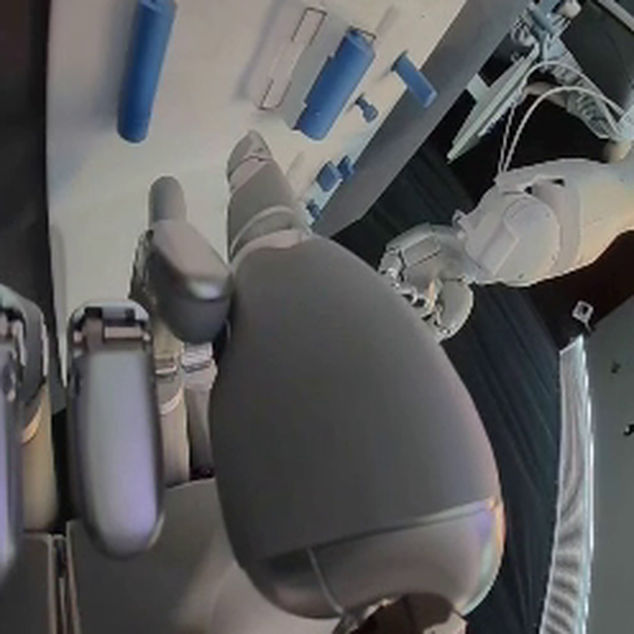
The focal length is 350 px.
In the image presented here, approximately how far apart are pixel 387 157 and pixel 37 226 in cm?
54.5

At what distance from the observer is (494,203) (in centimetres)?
37.9

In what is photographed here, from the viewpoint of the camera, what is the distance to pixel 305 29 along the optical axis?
0.15 metres

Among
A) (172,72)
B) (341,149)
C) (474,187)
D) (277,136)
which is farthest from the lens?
(474,187)

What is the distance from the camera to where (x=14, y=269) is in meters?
0.13

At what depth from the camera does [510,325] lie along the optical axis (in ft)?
6.57

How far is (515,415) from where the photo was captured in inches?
67.96

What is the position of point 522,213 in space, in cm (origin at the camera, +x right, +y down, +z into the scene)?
(23.8, -8.7, 35.7)

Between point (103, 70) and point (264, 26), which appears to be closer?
point (103, 70)

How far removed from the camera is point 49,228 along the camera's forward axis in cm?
13.1

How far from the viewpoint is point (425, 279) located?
433 millimetres

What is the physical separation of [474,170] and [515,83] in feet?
3.36

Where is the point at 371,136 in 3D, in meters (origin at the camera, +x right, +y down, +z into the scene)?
(0.073, -0.177, 0.408)

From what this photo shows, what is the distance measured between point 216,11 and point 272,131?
0.359ft

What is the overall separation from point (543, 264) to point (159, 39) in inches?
16.62

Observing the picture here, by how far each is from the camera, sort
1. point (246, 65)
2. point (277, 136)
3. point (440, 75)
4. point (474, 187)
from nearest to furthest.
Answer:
point (246, 65), point (277, 136), point (440, 75), point (474, 187)

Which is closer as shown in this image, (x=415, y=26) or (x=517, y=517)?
(x=415, y=26)

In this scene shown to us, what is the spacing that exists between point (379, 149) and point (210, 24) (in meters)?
0.42

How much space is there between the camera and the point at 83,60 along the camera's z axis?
87 millimetres

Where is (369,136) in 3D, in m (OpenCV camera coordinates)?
(0.068, -0.170, 0.392)

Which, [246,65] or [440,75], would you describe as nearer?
[246,65]

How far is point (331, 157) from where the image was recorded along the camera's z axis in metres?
0.34

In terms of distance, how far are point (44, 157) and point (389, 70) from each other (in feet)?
0.92
